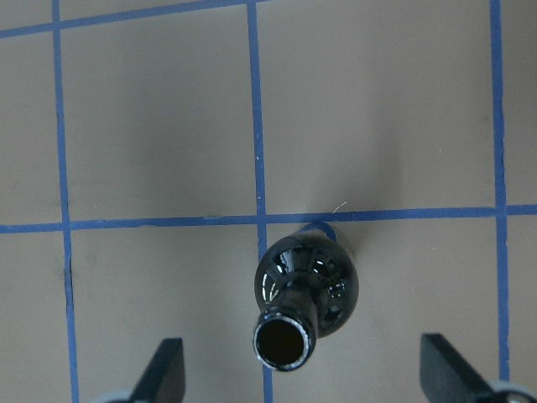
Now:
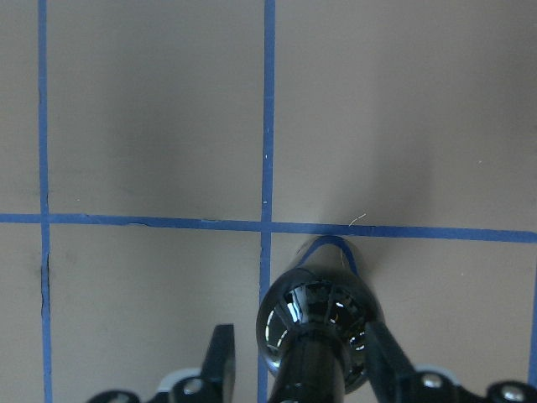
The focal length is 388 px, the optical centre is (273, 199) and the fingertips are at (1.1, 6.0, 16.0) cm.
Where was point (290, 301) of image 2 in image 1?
[279, 263]
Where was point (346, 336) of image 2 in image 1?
[325, 284]
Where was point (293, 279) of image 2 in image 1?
[281, 246]
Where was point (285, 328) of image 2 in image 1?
[274, 281]
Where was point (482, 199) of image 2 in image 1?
[445, 182]
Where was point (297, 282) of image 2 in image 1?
[284, 248]
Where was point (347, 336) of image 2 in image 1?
[326, 284]
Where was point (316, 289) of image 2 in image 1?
[300, 251]
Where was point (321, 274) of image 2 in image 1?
[304, 240]
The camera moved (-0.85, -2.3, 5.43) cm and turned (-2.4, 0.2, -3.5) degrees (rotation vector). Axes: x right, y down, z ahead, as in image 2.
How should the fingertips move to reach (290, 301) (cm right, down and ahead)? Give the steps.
Match in image 1: (279, 263)
Lens distortion: small
With the camera's turn undone = (279, 263) rotated by (2.4, -0.2, 3.5) degrees = (274, 247)
Shift in y = 247 - 301 = -54 px
Pixels from centre = 247 - 199 = 48 px
Depth = (focal length * move down - pixels from centre * move ahead) / shift = (388 * (-2.3) - 48 * 5.43) / (-54) = (-892.4 - 260.64) / (-54) = -1153.04 / (-54) = 21.4 cm
Right of the camera = (x - centre x) * depth / focal length = (290 - 273) * 21.4 / 388 = 0.9 cm
Down from the camera = (y - centre y) * depth / focal length = (301 - 199) * 21.4 / 388 = 5.6 cm
From the fingertips = (right, down, depth) - fingertips = (0.9, 5.6, 21.4) - (1.1, 6.0, 16.0) = (-0.2, -0.4, 5.4) cm
Between the fingers? no
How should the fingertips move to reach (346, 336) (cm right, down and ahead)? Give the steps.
Match in image 1: (325, 284)
Lens distortion: small
With the camera's turn undone = (325, 284) rotated by (2.4, -0.2, 3.5) degrees = (318, 270)
Shift in y = 270 - 336 = -66 px
Pixels from centre = 270 - 199 = 71 px
Depth = (focal length * move down - pixels from centre * move ahead) / shift = (388 * (-2.3) - 71 * 5.43) / (-66) = (-892.4 - 385.53) / (-66) = -1277.93 / (-66) = 19.4 cm
Right of the camera = (x - centre x) * depth / focal length = (346 - 273) * 19.4 / 388 = 3.6 cm
Down from the camera = (y - centre y) * depth / focal length = (336 - 199) * 19.4 / 388 = 6.8 cm
From the fingertips = (right, down, depth) - fingertips = (3.6, 6.8, 19.4) - (1.1, 6.0, 16.0) = (2.5, 0.8, 3.4) cm
Between the fingers? no
